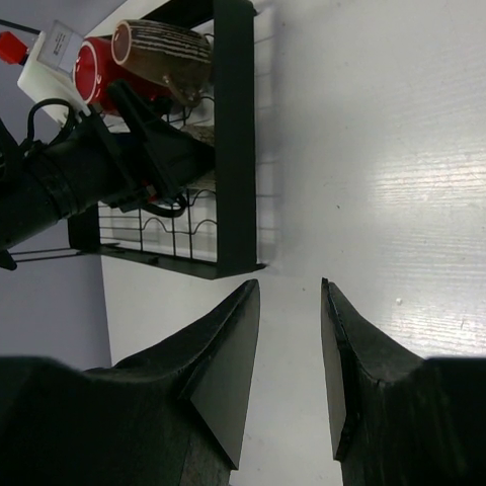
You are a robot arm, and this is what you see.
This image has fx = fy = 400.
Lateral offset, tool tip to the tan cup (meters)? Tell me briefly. Just about 0.135 meters to the left.
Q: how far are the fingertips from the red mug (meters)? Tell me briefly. Close to 0.412 meters.
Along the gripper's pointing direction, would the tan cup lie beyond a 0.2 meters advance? Yes
